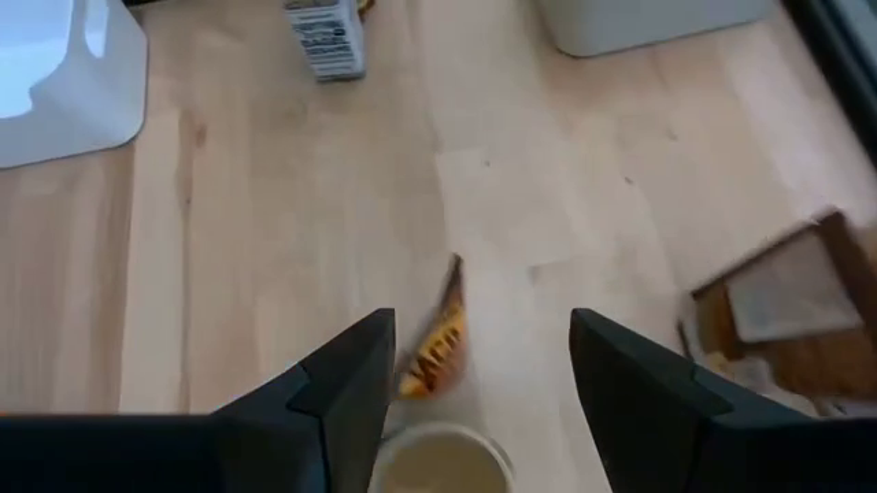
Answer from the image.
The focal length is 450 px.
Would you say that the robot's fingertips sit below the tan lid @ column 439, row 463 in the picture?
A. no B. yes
A
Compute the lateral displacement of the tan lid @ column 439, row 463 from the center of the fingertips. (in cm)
left 1.2 centimeters
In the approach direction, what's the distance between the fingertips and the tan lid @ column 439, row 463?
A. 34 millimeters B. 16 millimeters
A
